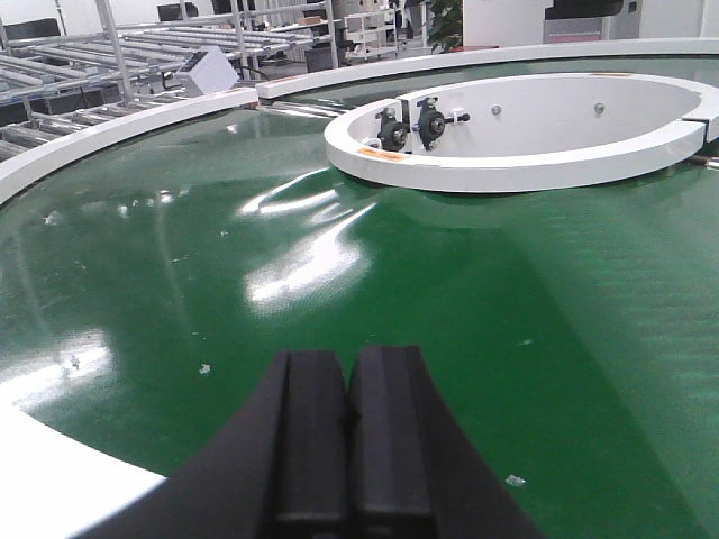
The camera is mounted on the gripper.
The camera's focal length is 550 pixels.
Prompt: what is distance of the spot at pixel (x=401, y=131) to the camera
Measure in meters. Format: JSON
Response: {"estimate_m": 1.038}

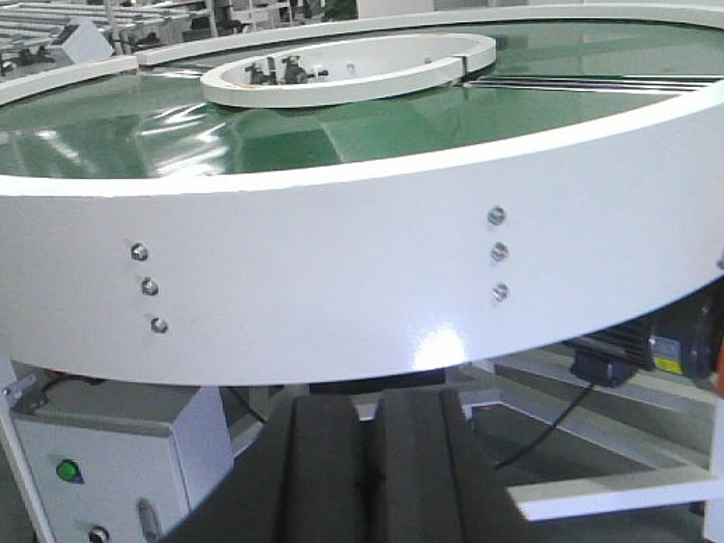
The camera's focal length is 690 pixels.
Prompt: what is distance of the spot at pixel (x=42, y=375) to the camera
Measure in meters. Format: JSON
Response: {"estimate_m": 1.021}

